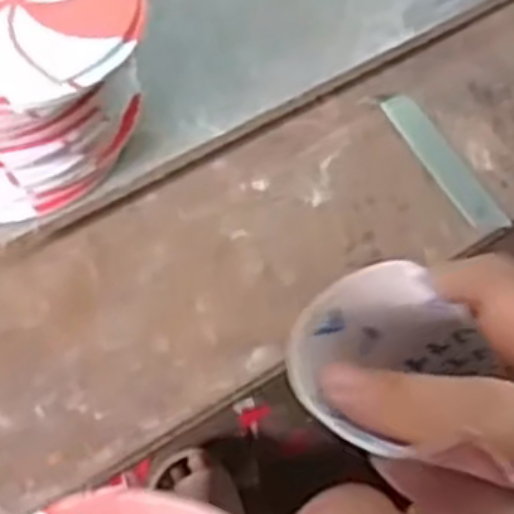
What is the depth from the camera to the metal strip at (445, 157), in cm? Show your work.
Edges: (391, 96), (497, 232)
Real size across the view ≈ 8.8 cm
Apparent size = sqrt((497 - 391)^2 + (232 - 96)^2) = 172 px
Focal length ≈ 1040 px
Distance = focal length * real size / apparent size = 1040 * 8.8 / 172 = 53.2 cm
